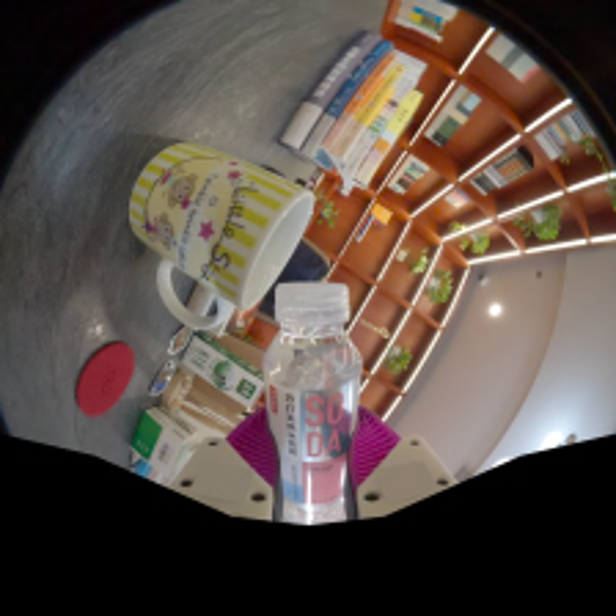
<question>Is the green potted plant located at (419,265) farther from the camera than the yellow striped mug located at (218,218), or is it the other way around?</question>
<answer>The green potted plant, by depth.</answer>
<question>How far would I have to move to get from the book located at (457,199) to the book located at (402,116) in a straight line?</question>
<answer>I'd say 1860 mm.</answer>
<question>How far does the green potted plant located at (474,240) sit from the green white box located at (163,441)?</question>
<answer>Around 2455 mm.</answer>
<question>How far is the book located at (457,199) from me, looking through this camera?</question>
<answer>Looks like 1605 mm.</answer>
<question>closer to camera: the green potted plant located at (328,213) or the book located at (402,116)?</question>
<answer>The book is the nearer one.</answer>
